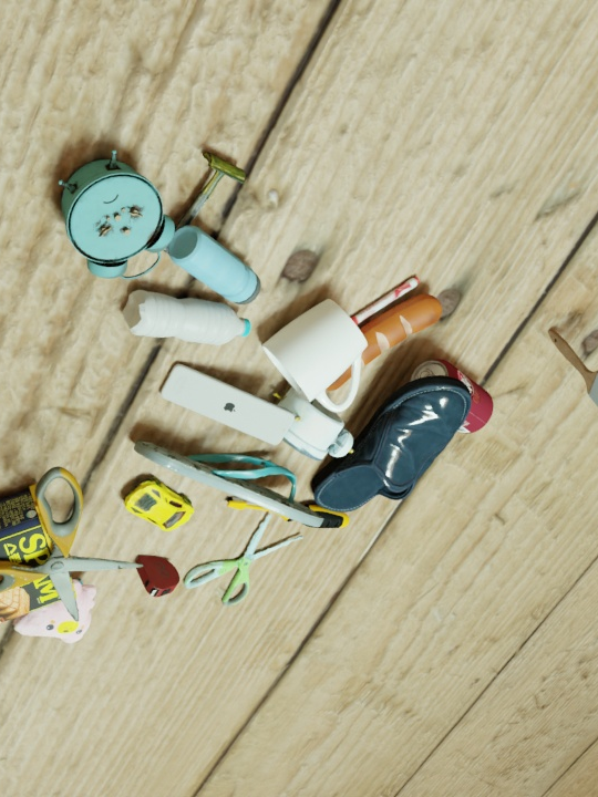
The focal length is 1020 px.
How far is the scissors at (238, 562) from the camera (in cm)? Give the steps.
Edges: (183, 582), (271, 515)
Real span parallel to the image plane: about 14.6 cm
Apparent span = sqrt((271 - 183)^2 + (582 - 515)^2) = 111 px
Depth = focal length * real span / apparent span = 1020 * 14.6 / 111 = 134.2 cm
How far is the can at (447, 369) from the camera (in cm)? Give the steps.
Edges: (425, 361), (484, 426)
Real span parallel to the image plane: about 10.9 cm
Apparent span = sqrt((484 - 425)^2 + (426 - 361)^2) = 88 px
Depth = focal length * real span / apparent span = 1020 * 10.9 / 88 = 126.3 cm
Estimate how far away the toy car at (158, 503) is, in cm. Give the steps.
Edges: (133, 486), (187, 521)
Real span parallel to the image plane: about 7.6 cm
Apparent span = sqrt((187 - 133)^2 + (521 - 486)^2) = 64 px
Depth = focal length * real span / apparent span = 1020 * 7.6 / 64 = 121.1 cm
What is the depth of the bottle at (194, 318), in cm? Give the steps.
Edges: (122, 309), (250, 330)
Real span parallel to the image plane: about 13.1 cm
Apparent span = sqrt((250 - 122)^2 + (330 - 309)^2) = 130 px
Depth = focal length * real span / apparent span = 1020 * 13.1 / 130 = 102.8 cm
